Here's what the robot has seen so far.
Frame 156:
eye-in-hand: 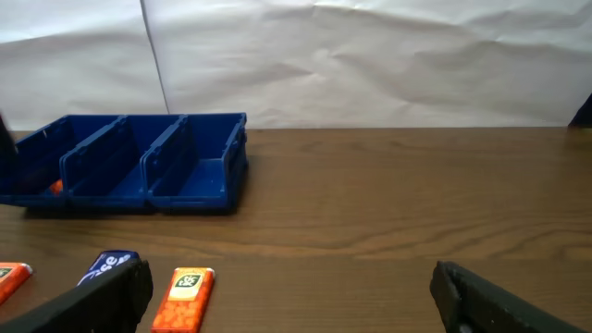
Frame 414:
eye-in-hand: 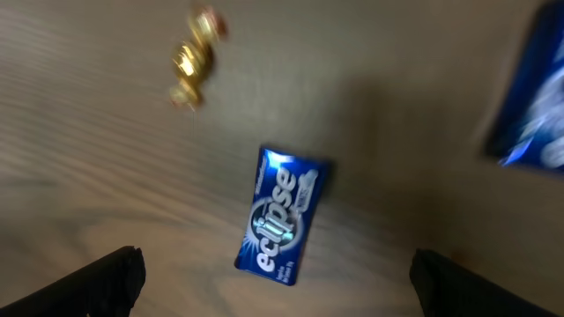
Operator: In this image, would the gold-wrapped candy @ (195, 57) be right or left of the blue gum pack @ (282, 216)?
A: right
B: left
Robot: B
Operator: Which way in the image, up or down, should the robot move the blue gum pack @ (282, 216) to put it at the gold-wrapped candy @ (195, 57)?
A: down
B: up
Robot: B
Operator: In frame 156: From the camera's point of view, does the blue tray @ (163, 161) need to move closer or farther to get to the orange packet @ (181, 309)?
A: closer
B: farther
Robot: A
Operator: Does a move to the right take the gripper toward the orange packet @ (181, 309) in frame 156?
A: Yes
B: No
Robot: B
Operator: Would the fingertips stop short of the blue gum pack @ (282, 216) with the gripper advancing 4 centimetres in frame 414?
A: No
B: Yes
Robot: B
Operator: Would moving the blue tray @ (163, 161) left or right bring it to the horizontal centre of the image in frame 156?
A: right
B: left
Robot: A
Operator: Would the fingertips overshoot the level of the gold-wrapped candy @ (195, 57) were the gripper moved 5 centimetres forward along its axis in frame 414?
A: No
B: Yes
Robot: A
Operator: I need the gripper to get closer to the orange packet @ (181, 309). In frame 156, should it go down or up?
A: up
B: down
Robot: B
